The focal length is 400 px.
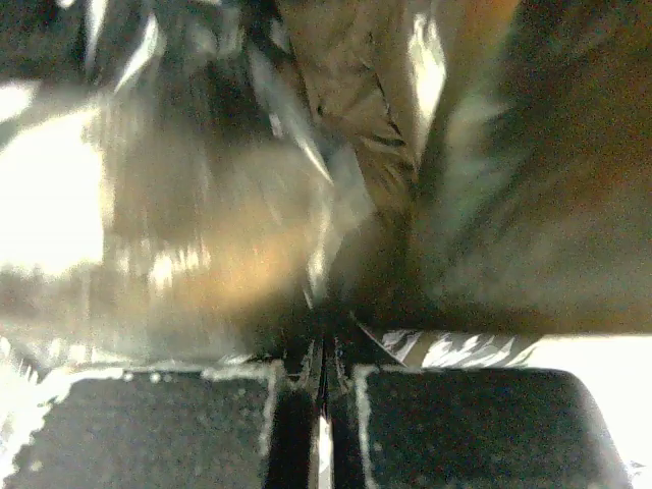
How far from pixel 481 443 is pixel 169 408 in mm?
25

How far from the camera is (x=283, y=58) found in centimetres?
13.7

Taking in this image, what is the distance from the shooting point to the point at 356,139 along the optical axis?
5.51 inches

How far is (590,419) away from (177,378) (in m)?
0.035

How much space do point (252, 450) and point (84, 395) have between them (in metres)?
0.015

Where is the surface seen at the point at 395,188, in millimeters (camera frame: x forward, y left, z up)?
(138, -23, 21)

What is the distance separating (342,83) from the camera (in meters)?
0.139

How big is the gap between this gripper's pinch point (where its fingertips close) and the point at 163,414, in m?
0.117

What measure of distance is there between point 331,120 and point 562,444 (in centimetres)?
12.6

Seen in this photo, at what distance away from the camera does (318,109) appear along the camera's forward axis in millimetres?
140

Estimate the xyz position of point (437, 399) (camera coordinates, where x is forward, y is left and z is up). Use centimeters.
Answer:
(3.4, -0.9, -1.3)

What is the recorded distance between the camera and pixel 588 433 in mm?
32

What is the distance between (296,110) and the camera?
0.139 meters

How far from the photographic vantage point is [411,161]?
14.0 cm

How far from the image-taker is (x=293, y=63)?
138 millimetres

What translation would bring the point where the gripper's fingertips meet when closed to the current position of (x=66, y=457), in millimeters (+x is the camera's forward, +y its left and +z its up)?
(-119, 18, 3)

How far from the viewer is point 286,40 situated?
136 mm

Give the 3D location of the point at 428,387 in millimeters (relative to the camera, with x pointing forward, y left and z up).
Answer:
(36, -9, -13)
